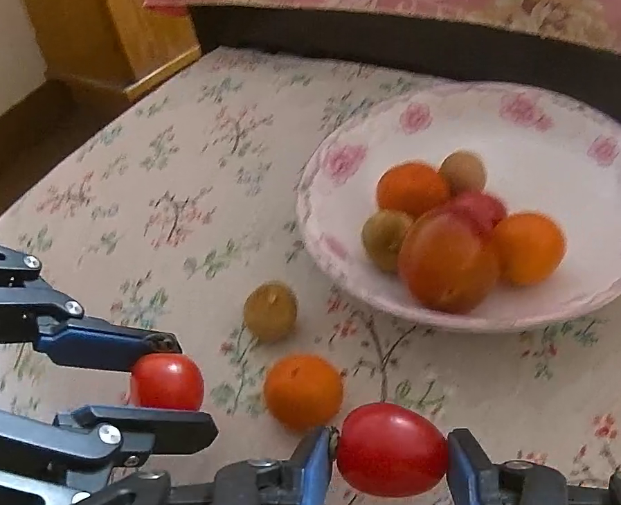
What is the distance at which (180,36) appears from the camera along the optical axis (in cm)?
86.5

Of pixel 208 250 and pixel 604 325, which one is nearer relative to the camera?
pixel 604 325

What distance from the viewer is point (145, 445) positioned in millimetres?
147

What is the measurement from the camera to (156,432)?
153 mm

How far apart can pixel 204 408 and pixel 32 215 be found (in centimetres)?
24.9

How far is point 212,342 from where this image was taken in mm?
247

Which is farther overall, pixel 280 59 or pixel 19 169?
pixel 19 169

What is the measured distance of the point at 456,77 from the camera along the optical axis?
358 mm

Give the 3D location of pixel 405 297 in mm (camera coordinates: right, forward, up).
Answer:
(40, 214, -19)

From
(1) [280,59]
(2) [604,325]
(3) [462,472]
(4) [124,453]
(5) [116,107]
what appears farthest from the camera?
(5) [116,107]

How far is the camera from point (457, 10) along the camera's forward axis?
323 mm

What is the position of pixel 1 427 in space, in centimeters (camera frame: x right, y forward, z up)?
(-8.3, 11.3, -4.2)

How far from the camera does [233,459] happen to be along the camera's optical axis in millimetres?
201

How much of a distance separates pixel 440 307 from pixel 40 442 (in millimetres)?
151

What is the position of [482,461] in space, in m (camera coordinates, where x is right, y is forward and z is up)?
(0.037, 0.103, -0.046)

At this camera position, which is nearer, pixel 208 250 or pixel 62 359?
pixel 62 359

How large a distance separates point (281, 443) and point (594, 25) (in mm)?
295

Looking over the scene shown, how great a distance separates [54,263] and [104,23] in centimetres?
62.7

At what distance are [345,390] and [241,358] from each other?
0.053m

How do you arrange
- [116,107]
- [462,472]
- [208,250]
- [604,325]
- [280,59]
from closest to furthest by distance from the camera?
[462,472], [604,325], [208,250], [280,59], [116,107]

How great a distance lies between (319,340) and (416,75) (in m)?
0.238

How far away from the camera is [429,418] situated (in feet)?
0.637

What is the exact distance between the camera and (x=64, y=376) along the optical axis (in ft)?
0.831
